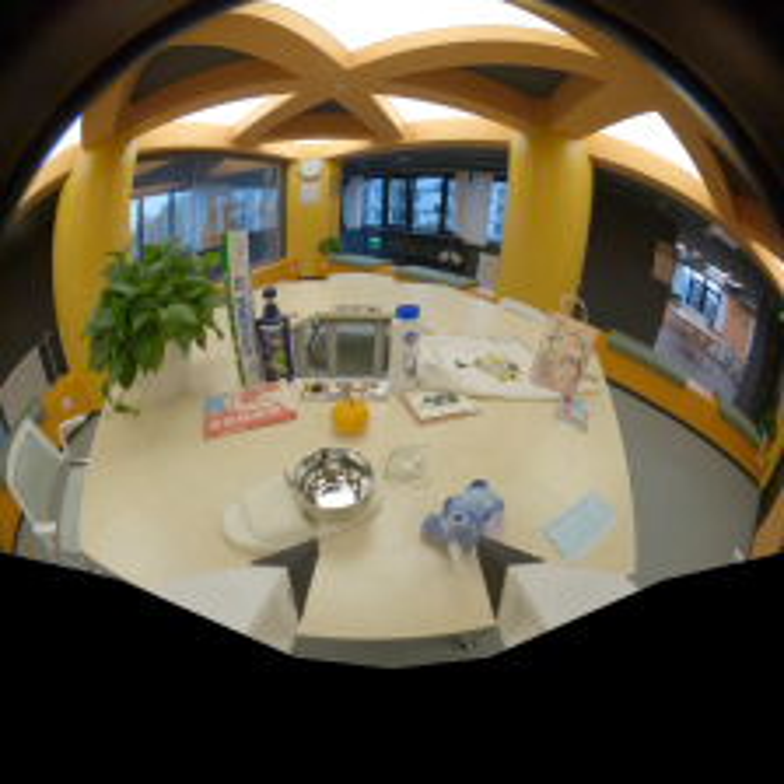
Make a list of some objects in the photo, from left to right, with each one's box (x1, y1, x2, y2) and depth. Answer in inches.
- red book: [203, 382, 298, 441], 25.1 in
- dark blue bottle: [256, 287, 294, 382], 25.7 in
- stainless steel bowl: [290, 448, 374, 522], 16.4 in
- green potted plant: [318, 238, 343, 259], 191.4 in
- orange fruit: [332, 399, 368, 438], 22.1 in
- clear glass cup: [385, 441, 430, 490], 20.7 in
- white tote bag: [416, 332, 560, 399], 34.1 in
- blue plush toy: [424, 480, 504, 553], 14.9 in
- pink paper bag: [528, 294, 598, 399], 29.1 in
- blue face mask: [542, 490, 616, 564], 16.0 in

